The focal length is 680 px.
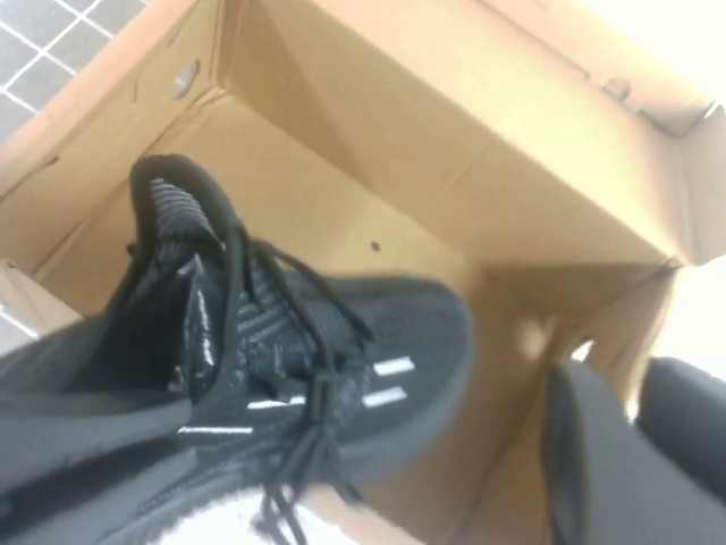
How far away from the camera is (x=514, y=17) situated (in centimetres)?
52.2

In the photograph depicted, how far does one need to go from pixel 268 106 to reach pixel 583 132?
0.206 m

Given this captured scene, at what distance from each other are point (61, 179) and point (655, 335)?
316 millimetres

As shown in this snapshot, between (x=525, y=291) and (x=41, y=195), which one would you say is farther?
(x=525, y=291)

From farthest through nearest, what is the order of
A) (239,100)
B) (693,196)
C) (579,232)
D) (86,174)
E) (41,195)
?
(239,100), (693,196), (579,232), (86,174), (41,195)

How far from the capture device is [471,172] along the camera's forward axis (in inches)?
16.04

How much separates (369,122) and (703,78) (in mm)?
264

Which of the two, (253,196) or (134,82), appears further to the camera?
(253,196)

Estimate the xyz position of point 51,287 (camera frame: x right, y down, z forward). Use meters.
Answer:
(-0.180, 0.004, 0.410)

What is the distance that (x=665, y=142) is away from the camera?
1.651 feet

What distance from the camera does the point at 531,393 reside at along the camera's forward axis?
1.520 ft

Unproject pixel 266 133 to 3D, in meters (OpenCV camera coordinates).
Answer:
(-0.061, -0.102, 0.472)

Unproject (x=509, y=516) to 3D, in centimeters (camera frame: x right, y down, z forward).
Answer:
(8.8, 13.2, 38.5)

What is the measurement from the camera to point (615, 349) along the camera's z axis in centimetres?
39.4

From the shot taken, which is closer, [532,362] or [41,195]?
[41,195]

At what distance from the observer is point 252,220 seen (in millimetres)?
453

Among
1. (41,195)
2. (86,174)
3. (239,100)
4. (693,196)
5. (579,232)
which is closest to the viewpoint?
(41,195)

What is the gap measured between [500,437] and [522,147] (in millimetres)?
191

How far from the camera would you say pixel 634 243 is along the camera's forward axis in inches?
15.17

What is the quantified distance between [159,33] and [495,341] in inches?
11.21

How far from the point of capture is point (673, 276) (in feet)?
1.230

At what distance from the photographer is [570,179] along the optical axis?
37.7 centimetres

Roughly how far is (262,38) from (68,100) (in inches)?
5.38
